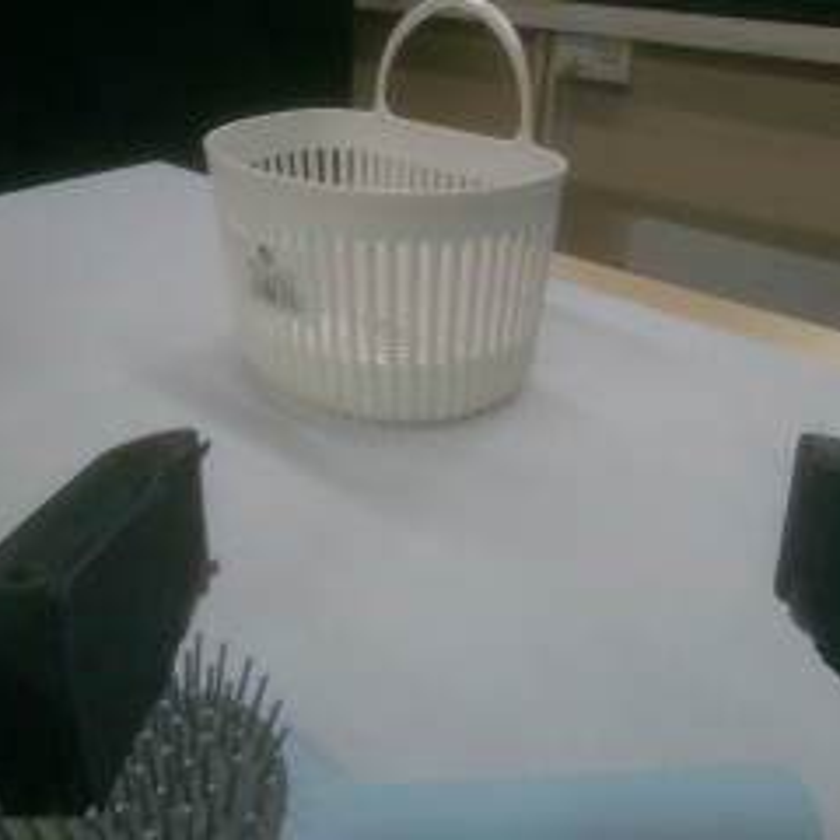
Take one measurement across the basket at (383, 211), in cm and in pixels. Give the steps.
Real size ≈ 13.9 cm
Opposite edges: (226, 245), (557, 190)
Size in pixels = √((557 − 226)² + (245 − 190)²) = 336 px
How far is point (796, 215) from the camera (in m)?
1.650
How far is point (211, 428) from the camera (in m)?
0.325
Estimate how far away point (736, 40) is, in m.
1.517
